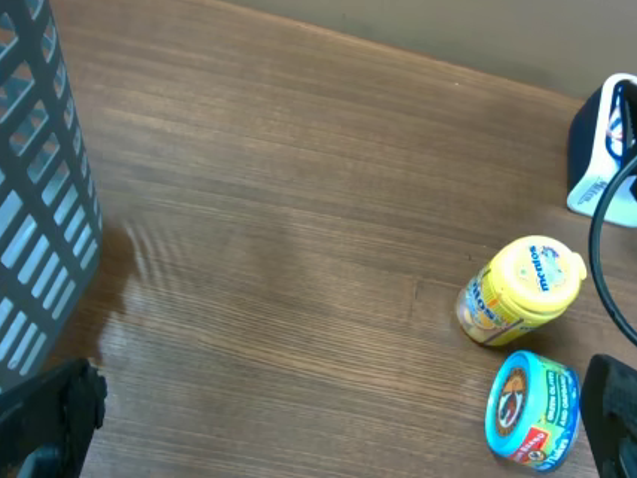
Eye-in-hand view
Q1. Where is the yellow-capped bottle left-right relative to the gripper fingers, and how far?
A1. 0.121 metres to the right

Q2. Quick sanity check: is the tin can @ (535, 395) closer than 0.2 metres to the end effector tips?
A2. no

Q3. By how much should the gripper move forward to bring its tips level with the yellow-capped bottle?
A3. 0.196 metres

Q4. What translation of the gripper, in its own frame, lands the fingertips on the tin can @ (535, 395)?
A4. 0.125 metres to the right, then 0.170 metres down, then 0.155 metres forward

